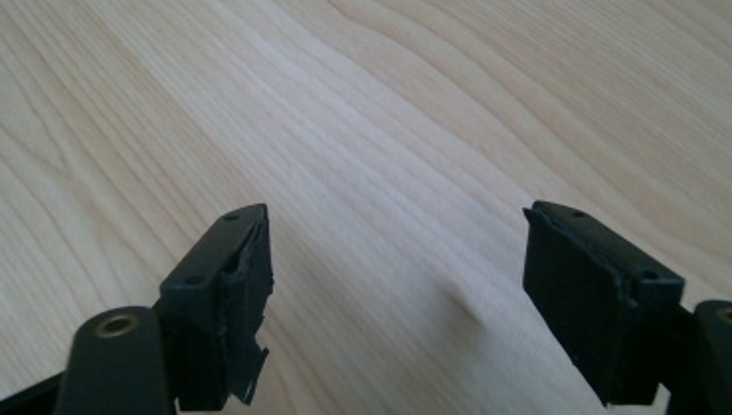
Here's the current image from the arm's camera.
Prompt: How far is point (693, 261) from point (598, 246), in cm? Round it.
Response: 9

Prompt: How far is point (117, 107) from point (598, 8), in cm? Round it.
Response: 19

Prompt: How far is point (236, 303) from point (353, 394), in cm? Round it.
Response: 5

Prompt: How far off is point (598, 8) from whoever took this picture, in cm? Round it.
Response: 18

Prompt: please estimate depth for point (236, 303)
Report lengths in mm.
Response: 72

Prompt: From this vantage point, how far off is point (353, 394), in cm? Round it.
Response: 11

